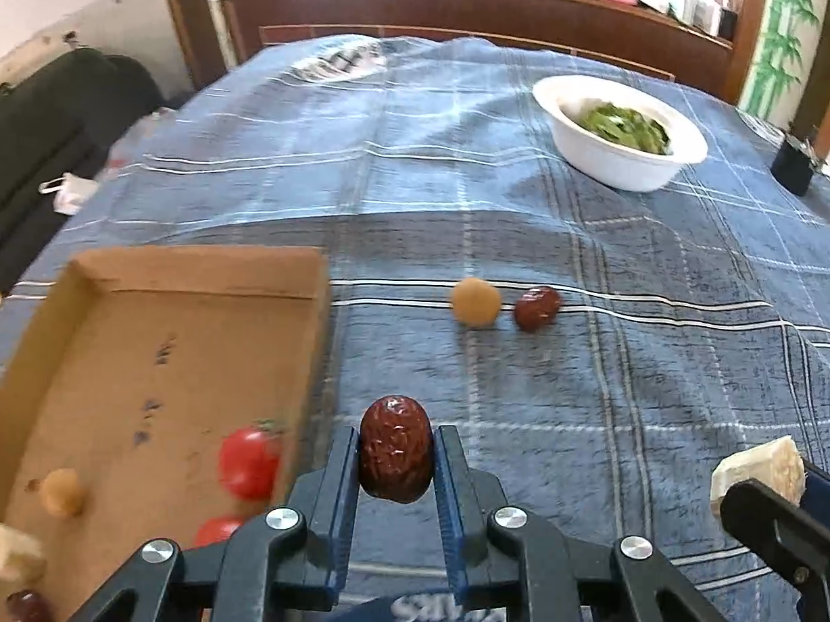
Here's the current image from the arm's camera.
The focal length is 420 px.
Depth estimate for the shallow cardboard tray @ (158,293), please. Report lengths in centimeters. about 25.0 centimeters
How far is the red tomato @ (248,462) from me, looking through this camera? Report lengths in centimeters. about 15.8 centimeters
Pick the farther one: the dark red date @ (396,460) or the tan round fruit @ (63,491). the tan round fruit
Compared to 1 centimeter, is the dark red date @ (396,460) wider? yep
